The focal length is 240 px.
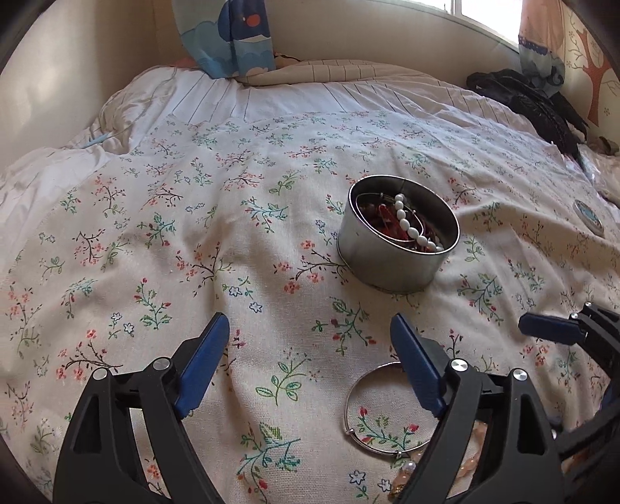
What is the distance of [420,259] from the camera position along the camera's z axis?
15.0 cm

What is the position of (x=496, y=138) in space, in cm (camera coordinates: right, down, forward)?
(46.5, -28.1, 40.2)

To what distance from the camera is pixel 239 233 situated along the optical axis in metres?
0.200

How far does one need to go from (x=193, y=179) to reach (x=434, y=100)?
2.363 feet

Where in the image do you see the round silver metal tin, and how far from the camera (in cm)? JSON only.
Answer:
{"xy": [395, 247], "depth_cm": 14.9}

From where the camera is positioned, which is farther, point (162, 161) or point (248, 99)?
point (248, 99)

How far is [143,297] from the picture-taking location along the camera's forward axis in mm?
172

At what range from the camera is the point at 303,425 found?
99 mm

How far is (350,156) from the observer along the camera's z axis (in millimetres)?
296

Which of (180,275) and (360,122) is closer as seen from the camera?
(180,275)

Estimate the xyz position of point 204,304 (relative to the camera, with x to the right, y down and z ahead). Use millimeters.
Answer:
(-83, 42, 176)

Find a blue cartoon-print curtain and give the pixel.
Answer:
(229, 35)

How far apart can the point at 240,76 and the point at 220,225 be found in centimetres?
76.4

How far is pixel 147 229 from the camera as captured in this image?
205mm

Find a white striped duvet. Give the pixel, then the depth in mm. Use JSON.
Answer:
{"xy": [310, 97], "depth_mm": 557}

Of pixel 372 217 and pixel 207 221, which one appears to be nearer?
pixel 372 217

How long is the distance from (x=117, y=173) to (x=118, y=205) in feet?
0.222

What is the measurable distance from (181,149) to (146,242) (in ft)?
0.940

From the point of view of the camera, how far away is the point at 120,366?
117 mm

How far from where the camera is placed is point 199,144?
0.328 meters
